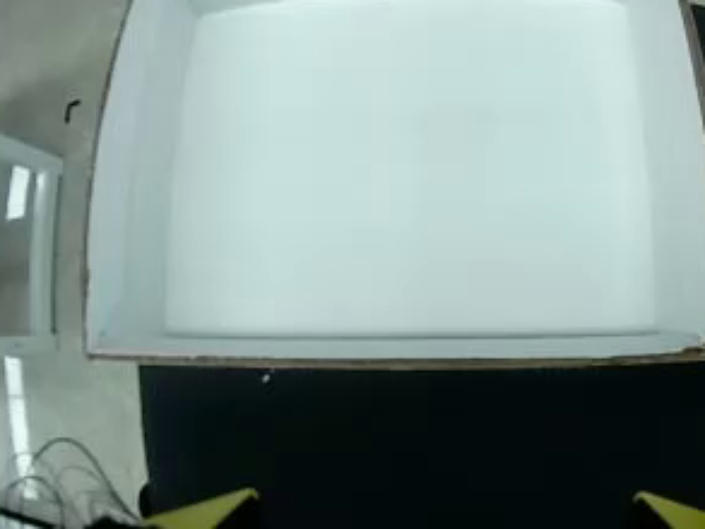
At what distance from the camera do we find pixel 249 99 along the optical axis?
0.391 metres

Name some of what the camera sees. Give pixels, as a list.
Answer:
- empty white box (405, 347)

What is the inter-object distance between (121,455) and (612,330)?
135.5 cm

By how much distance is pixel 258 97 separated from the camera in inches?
15.33

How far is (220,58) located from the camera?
1.314ft

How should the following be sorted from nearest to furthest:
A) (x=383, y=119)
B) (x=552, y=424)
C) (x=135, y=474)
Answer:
(x=552, y=424), (x=383, y=119), (x=135, y=474)

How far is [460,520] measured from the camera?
1.083ft

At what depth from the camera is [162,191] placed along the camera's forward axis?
382mm

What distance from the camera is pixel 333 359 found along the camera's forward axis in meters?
0.263

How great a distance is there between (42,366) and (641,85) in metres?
1.618

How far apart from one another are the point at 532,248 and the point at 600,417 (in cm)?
13.2

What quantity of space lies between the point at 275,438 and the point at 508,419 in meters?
0.173

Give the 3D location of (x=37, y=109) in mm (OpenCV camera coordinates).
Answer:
(-1096, -553, 1437)

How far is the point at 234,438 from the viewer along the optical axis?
36.7 cm

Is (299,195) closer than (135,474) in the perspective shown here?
Yes

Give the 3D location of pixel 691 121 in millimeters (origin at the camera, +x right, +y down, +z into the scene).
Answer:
(198, -94, 247)

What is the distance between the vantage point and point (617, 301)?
0.325 metres

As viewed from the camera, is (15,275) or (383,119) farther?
(15,275)
